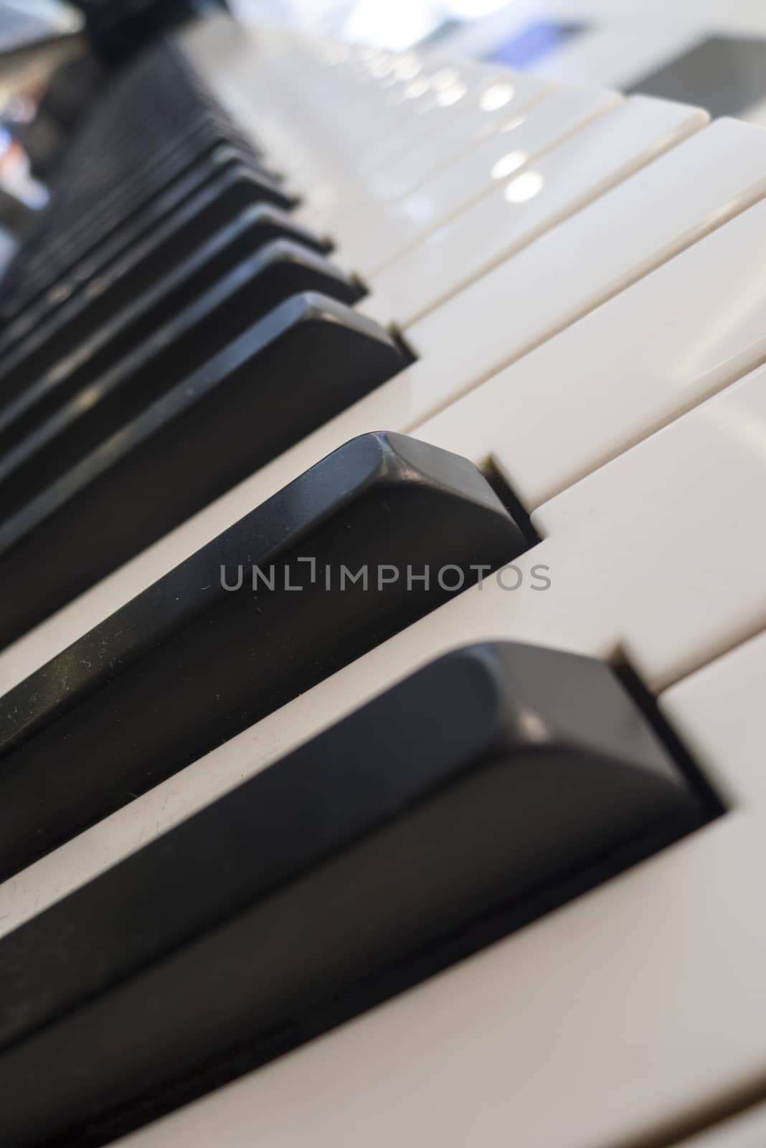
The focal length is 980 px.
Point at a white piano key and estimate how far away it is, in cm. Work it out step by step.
Pixel: (531, 206)
Opposite edges: (369, 313), (686, 107)
Size in the image = sqrt((686 - 369)**2 + (313 - 107)**2) = 378 px
Actual size ~ 4.7 cm
Distance from the camera = focal length * actual size / size in the image = 980 * 4.7 / 378 = 12.2 cm
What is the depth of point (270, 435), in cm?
11.5
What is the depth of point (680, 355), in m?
0.091
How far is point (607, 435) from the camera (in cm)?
9.0
